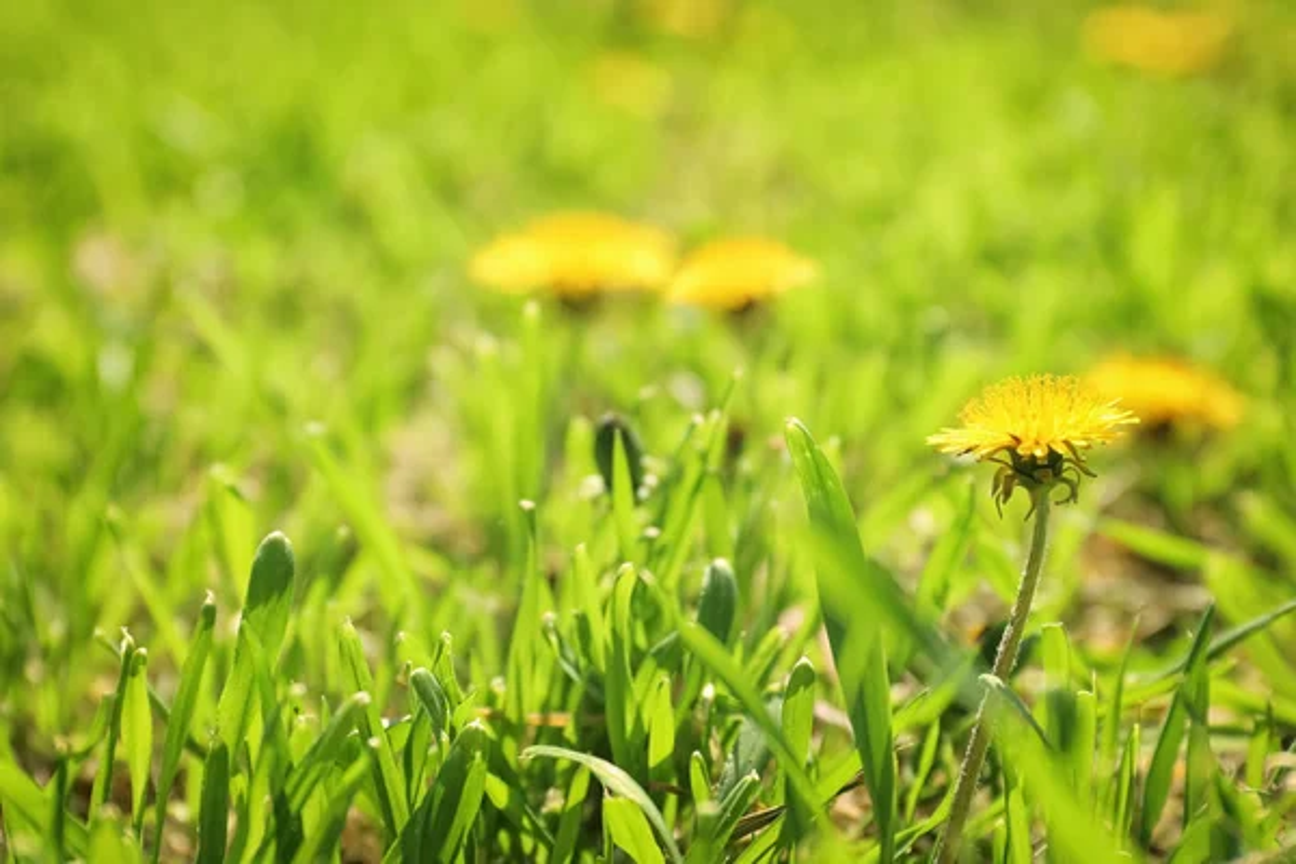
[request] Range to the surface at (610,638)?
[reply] 0.290 meters.
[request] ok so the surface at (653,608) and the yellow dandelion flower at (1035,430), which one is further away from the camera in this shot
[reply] The surface at (653,608).
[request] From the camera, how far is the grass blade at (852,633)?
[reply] 0.255 meters.
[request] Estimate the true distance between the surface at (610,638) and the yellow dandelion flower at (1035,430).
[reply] 0.080 meters.
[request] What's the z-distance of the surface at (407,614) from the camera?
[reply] 0.333 meters.
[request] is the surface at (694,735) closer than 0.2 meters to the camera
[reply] No.
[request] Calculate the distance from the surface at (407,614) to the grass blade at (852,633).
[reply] 0.110 meters.
